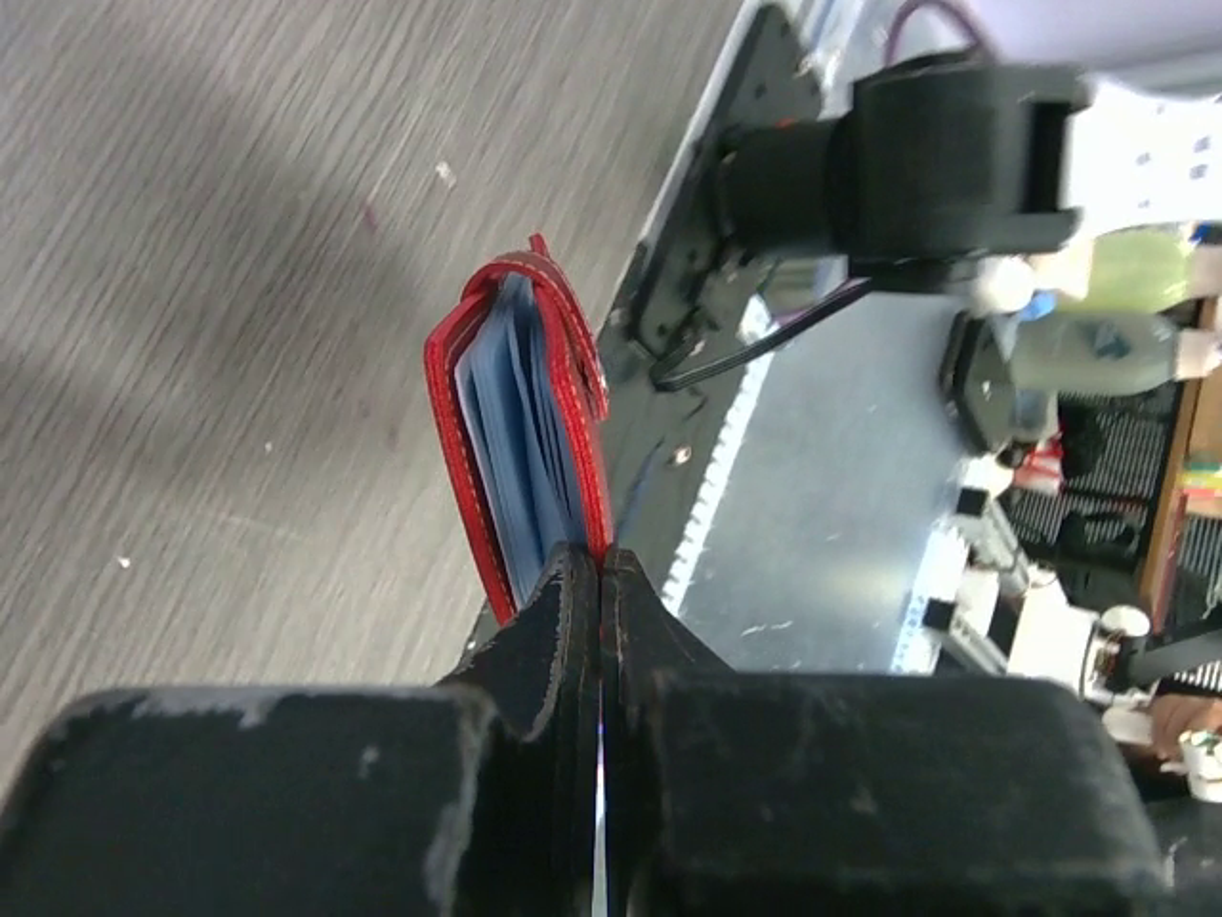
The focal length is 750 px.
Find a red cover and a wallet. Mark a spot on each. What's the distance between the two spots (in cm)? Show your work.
Red cover: at (575, 373), depth ≈ 14.2 cm
Wallet: at (510, 358), depth ≈ 14.3 cm
Offset across the image ≈ 1.3 cm
Depth offset = 14.3 - 14.2 = 0.1 cm
Total distance = √(offset across the image² + depth offset²) = √(1.3² + 0.1²) = 1.3 cm
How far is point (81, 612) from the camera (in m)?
0.196
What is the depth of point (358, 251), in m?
0.240
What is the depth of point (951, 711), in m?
0.033
